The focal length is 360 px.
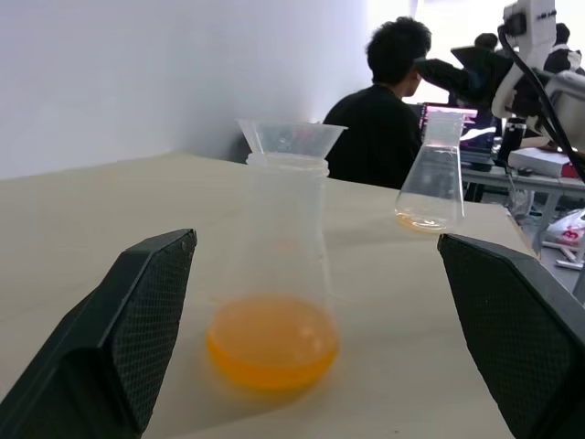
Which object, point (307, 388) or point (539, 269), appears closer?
point (539, 269)

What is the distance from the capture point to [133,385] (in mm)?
64

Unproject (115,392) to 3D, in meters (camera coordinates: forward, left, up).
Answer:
(0.061, 0.030, -0.029)

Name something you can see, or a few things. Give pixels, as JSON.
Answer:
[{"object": "funnel", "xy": [291, 139]}]

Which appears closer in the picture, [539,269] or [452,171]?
[539,269]

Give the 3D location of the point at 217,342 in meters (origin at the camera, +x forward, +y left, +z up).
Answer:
(0.234, 0.049, -0.079)

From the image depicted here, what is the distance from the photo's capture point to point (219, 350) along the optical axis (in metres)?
0.231

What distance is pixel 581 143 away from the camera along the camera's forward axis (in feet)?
1.018

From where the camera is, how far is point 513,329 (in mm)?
68

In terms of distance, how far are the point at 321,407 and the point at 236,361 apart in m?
0.058

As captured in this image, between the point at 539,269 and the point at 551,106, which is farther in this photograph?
the point at 551,106

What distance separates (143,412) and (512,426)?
70 mm

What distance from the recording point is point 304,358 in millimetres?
230

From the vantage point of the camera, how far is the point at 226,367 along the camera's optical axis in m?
0.226

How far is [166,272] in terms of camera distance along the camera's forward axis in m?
0.078

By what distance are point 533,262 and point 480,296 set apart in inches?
0.52

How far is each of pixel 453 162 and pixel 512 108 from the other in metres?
0.133

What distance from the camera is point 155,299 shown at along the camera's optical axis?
7.2cm
